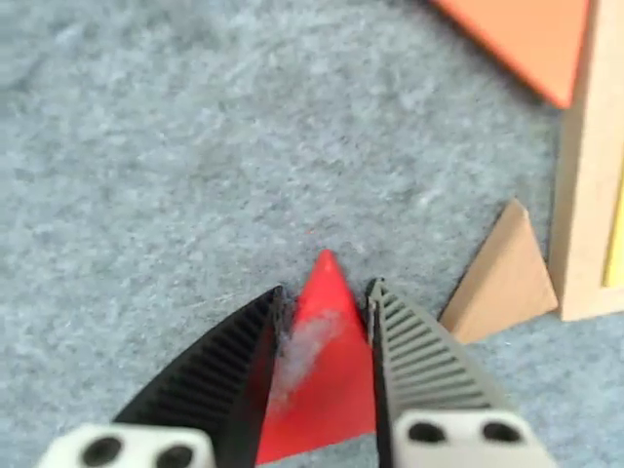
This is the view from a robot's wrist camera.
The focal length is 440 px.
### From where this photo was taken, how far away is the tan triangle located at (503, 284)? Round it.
Around 0.11 m

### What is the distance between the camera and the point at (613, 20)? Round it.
Around 0.07 m

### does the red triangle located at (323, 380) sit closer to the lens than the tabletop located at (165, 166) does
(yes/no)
No

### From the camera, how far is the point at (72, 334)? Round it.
Around 0.12 m

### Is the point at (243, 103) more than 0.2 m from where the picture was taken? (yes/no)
No

